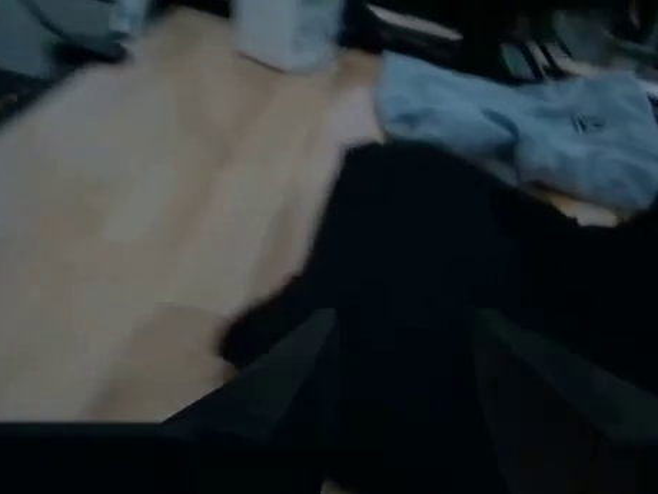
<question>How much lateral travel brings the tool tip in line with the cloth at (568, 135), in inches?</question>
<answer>Best guess: 7.3 inches to the right.</answer>
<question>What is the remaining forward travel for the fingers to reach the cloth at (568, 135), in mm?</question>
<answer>364 millimeters or so.</answer>
